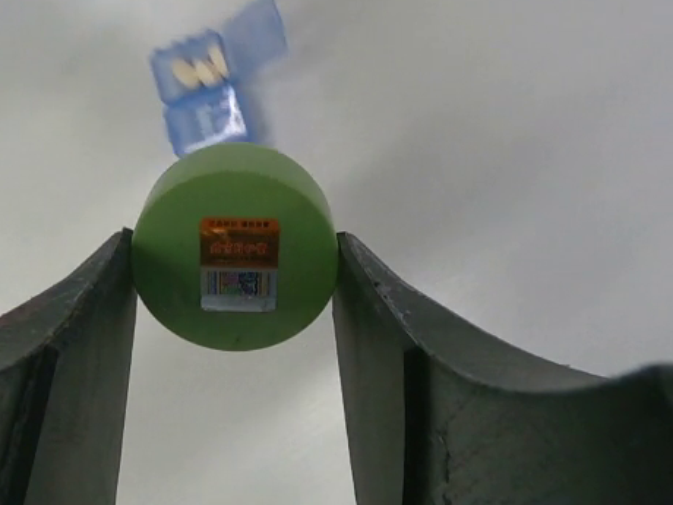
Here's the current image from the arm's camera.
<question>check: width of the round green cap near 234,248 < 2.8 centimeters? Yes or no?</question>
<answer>No.</answer>
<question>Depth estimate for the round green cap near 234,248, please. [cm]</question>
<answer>About 13.1 centimeters.</answer>
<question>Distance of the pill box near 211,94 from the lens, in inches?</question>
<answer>11.1 inches or so.</answer>
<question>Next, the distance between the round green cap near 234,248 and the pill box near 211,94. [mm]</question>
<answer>Somewhere around 161 millimeters.</answer>
